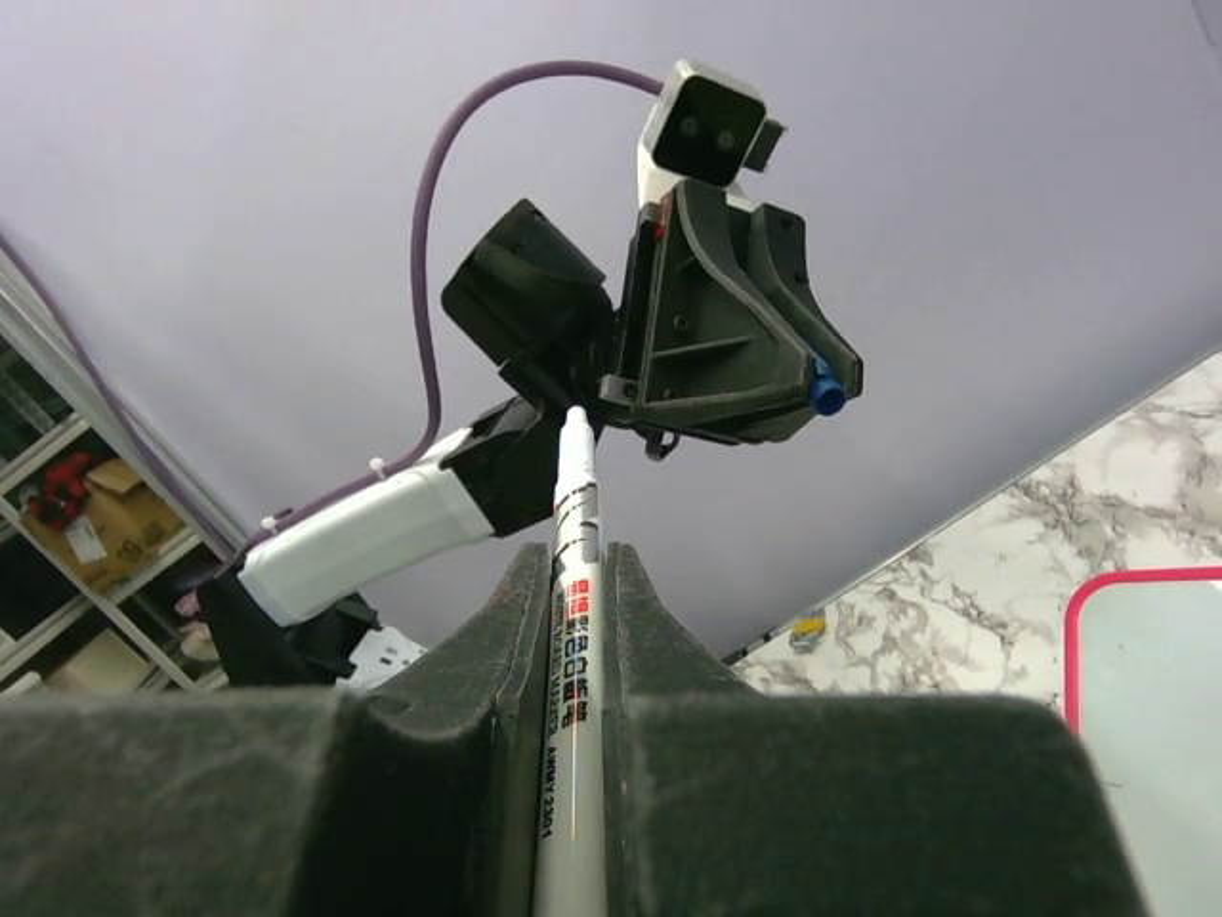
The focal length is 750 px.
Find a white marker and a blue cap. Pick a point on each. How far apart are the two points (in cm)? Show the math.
White marker: pixel (579, 577), depth ≈ 12.4 cm
Blue cap: pixel (829, 400), depth ≈ 24.0 cm
Offset in the image plane ≈ 8.4 cm
Depth offset = 24.0 - 12.4 = 11.6 cm
Distance = √(offset in the image plane² + depth offset²) = √(8.4² + 11.6²) = 14.3 cm
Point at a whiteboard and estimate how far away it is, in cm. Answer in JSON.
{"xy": [1142, 629], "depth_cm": 35.2}
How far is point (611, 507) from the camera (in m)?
0.79
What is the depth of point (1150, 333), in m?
0.77
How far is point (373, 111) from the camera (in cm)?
65.8
